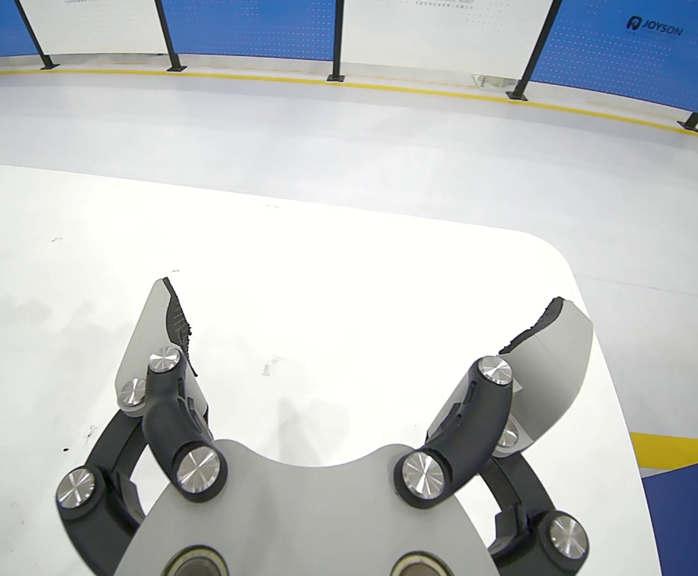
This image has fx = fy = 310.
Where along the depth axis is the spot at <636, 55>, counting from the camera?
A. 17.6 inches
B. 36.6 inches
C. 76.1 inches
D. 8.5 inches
C. 76.1 inches
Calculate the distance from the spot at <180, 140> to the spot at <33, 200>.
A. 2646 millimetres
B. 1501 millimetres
B. 1501 millimetres
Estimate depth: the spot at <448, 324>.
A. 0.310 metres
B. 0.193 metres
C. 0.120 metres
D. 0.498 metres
A. 0.310 metres
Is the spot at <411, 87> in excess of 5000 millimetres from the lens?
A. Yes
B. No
B. No
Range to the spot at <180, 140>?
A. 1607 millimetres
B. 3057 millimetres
A. 1607 millimetres
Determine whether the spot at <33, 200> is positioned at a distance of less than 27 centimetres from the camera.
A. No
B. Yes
A. No
